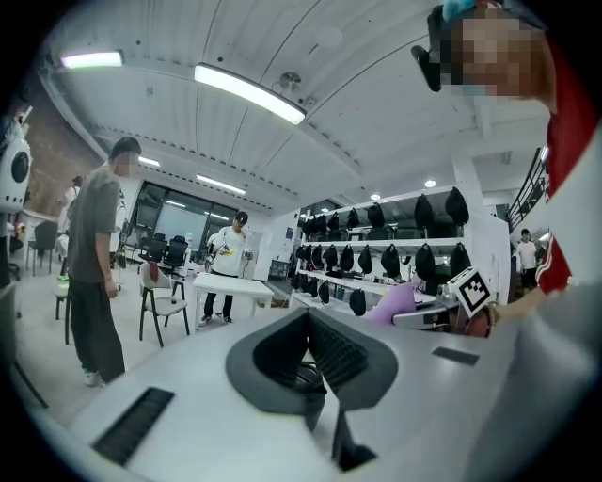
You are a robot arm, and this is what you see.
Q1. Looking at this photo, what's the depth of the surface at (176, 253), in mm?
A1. It's about 2984 mm away.

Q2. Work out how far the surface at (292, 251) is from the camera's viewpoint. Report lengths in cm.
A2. The depth is 511.5 cm.

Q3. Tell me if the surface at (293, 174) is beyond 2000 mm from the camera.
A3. Yes.

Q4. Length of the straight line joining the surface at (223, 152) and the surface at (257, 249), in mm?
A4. About 2957 mm, straight-line.

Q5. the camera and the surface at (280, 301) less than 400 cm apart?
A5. Yes.

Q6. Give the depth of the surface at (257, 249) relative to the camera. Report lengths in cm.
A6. It's 448.3 cm away.

